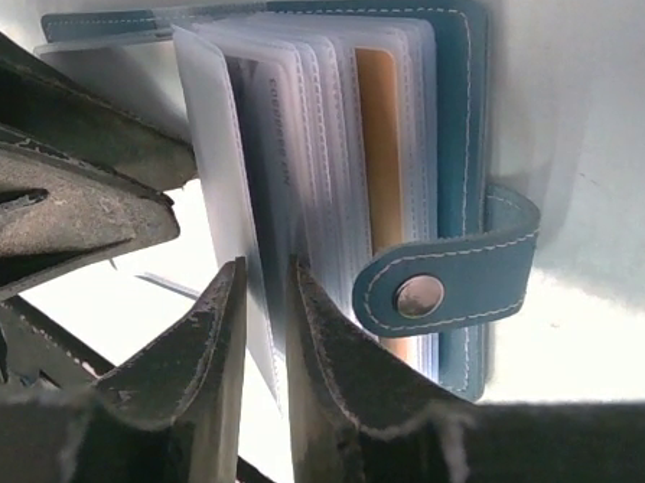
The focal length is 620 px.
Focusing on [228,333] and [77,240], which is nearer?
[228,333]

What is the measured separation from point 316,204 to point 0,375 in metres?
0.379

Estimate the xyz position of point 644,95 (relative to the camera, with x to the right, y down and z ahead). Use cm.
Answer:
(5.9, -2.7, 11.7)

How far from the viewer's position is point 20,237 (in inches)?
6.56

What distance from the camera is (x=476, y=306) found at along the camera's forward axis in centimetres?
13.0

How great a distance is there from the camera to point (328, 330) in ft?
0.325

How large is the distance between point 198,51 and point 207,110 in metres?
0.015

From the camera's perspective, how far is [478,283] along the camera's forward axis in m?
0.127

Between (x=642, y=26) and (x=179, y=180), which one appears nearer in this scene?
(x=642, y=26)

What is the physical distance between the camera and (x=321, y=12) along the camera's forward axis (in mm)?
147

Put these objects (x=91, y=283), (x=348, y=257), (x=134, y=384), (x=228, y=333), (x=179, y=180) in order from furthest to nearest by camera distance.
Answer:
(x=91, y=283), (x=179, y=180), (x=348, y=257), (x=228, y=333), (x=134, y=384)

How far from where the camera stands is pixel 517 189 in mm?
141

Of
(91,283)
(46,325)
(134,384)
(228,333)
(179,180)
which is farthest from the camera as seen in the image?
(46,325)

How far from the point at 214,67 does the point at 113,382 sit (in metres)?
0.086

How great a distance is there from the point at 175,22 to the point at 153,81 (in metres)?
0.030

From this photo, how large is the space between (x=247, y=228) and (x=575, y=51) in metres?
0.080

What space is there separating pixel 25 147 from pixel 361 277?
0.310ft

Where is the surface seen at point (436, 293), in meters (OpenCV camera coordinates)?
(0.022, 0.010, 0.126)

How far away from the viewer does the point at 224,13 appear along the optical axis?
6.45 inches

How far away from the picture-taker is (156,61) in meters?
0.190

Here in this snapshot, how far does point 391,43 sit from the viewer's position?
12.5 cm

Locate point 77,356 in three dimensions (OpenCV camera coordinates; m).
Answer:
(-0.139, 0.065, 0.345)
